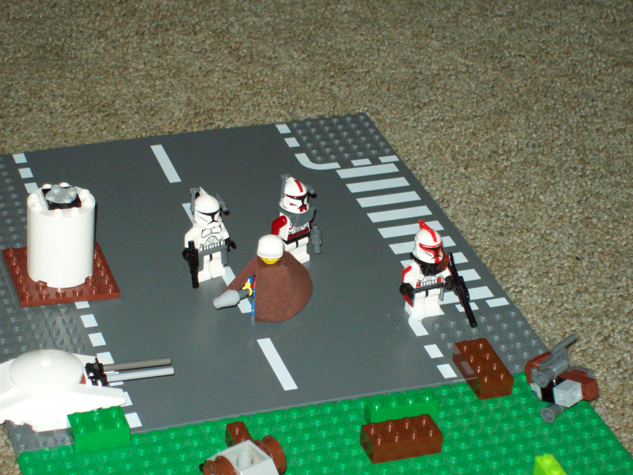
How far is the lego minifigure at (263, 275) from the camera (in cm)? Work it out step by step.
Opposite edges: (274, 234), (218, 308)
Real size ≈ 4.4 cm
Size in the image = sqrt((274 - 218)^2 + (308 - 234)^2) = 93 px
Focal length ≈ 1970 px
Distance from the camera = focal length * real size / size in the image = 1970 * 4.4 / 93 = 93.2 cm
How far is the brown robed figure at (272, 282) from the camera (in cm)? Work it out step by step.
Opposite edges: (254, 318), (306, 268)
Real size ≈ 3.4 cm
Size in the image = sqrt((306 - 254)^2 + (318 - 268)^2) = 72 px
Distance from the camera = focal length * real size / size in the image = 1970 * 3.4 / 72 = 93.0 cm
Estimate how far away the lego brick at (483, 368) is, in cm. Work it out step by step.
Opposite edges: (463, 340), (501, 396)
Real size ≈ 3.1 cm
Size in the image = sqrt((501 - 463)^2 + (396 - 340)^2) = 68 px
Distance from the camera = focal length * real size / size in the image = 1970 * 3.1 / 68 = 89.8 cm
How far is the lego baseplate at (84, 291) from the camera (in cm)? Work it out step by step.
Opposite edges: (11, 278), (110, 268)
Real size ≈ 4.8 cm
Size in the image = sqrt((110 - 11)^2 + (278 - 268)^2) = 100 px
Distance from the camera = focal length * real size / size in the image = 1970 * 4.8 / 100 = 94.6 cm
